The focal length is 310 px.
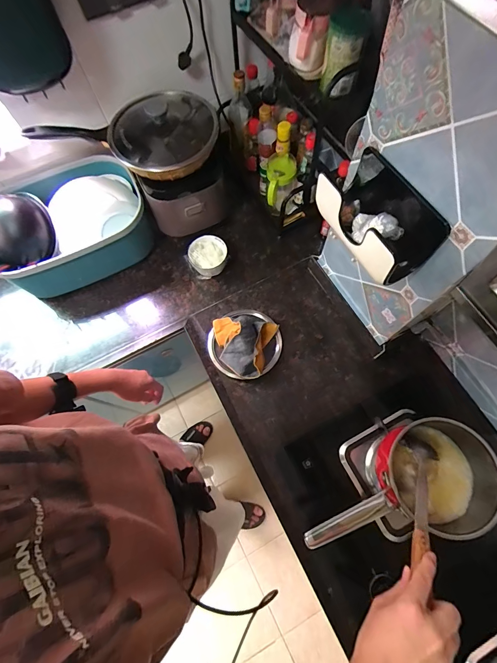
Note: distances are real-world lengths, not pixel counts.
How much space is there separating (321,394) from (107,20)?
3.116ft

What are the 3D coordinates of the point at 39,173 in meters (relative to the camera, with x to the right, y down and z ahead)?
(-0.560, -0.423, 0.833)

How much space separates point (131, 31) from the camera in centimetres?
70.0

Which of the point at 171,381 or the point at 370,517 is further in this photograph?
the point at 171,381

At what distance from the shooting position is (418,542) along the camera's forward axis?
1.451ft

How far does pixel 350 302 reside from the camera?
0.755 metres

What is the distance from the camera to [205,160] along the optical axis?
75.0 cm

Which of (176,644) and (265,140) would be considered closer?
(265,140)

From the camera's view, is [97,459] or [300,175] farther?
[300,175]

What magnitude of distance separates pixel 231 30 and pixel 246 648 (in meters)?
2.010

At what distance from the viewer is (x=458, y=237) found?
44.0 cm

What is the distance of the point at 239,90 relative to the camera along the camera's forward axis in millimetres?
807

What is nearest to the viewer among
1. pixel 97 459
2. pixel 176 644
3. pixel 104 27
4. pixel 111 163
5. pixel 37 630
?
pixel 37 630

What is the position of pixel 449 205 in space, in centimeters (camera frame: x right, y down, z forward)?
(27.8, -17.5, 43.0)

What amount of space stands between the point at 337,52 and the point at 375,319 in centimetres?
52.6

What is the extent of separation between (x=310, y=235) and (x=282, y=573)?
51.40 inches

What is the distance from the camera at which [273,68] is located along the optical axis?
2.823ft

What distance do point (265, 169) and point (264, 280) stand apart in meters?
0.302

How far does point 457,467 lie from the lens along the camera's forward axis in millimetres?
613

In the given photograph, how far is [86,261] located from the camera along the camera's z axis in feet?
2.831

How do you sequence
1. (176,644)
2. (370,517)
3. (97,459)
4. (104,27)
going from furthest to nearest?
(176,644) > (104,27) > (370,517) > (97,459)

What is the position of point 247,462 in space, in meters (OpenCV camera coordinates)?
(-0.005, 0.599, 1.422)

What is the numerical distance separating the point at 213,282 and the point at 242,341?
228 mm
